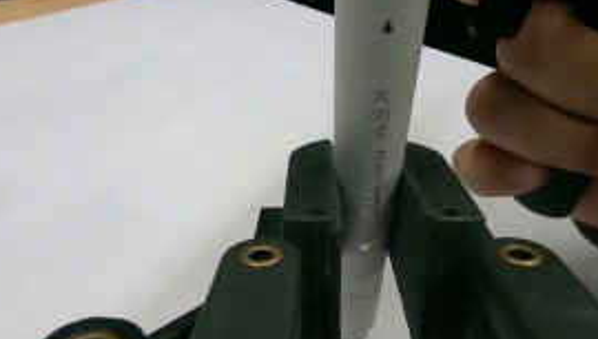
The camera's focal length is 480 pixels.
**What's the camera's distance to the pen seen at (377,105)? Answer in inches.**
3.4 inches

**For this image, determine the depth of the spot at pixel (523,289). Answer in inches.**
2.6 inches

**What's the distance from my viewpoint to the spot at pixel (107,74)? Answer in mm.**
384 millimeters

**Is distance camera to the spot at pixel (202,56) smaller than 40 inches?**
Yes

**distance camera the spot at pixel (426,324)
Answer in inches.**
3.3 inches

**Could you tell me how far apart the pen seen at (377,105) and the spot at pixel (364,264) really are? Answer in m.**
0.042 meters

